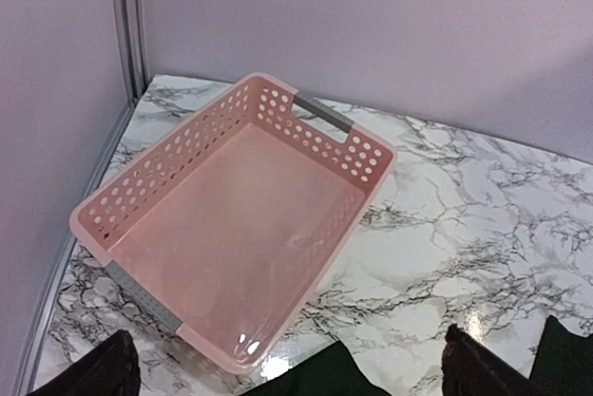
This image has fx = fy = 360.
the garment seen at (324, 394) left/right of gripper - Right
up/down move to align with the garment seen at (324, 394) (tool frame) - 21.3 centimetres down
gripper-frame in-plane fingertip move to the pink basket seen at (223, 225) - 7.5 centimetres to the left, then 13.3 centimetres down
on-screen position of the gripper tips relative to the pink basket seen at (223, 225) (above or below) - Below
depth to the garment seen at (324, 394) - 28.1 centimetres
